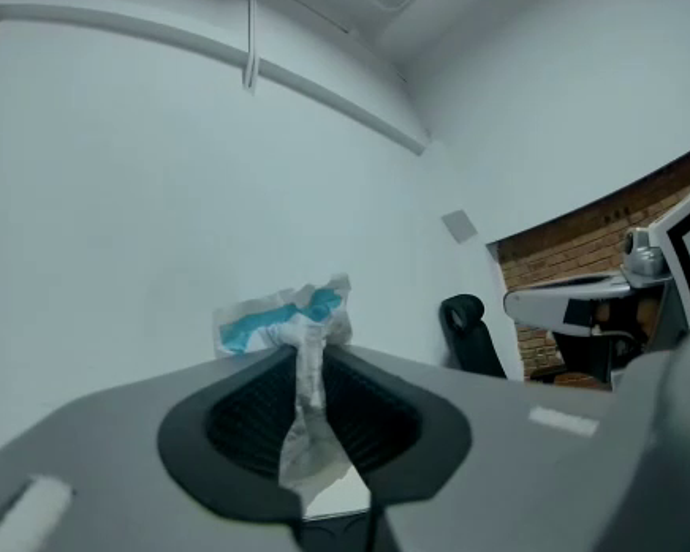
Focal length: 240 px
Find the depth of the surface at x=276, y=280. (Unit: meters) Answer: It's 0.60 m away.
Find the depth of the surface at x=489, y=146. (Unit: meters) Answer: It's 1.33 m away.
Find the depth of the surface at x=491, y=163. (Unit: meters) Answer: It's 1.34 m away.
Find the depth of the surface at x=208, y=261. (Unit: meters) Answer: It's 0.49 m away.
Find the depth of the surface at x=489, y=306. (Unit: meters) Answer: It's 1.33 m away.
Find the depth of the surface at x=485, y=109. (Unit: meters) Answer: It's 1.30 m away.
